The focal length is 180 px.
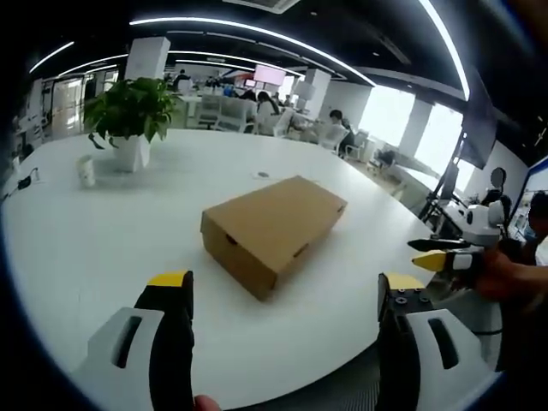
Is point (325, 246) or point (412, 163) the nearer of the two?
point (325, 246)

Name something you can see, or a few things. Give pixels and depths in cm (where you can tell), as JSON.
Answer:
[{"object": "potted green plant", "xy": [130, 120]}, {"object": "brown cardboard shoe box", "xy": [272, 224], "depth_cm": 28.4}, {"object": "small white cup", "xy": [86, 172]}, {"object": "round white table", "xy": [103, 232]}]

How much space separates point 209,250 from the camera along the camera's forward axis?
299 millimetres

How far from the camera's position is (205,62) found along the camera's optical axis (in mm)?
4796

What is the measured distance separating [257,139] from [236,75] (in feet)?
20.25

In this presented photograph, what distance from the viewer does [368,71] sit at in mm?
4133

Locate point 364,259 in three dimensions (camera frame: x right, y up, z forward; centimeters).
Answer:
(20.2, -14.9, 39.7)

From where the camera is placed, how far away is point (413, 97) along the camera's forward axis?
3594mm

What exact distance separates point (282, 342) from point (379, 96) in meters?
6.32

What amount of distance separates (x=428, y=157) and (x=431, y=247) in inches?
198.59

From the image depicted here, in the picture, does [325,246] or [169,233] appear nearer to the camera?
[169,233]

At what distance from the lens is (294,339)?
0.687 feet

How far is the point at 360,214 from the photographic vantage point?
1.924ft

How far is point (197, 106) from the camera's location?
2.58 m

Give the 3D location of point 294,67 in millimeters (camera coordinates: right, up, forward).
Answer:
(474, 5144, 5743)

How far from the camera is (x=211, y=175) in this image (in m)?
0.55

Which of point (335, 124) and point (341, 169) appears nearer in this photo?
point (341, 169)

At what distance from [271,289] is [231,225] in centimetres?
10.8
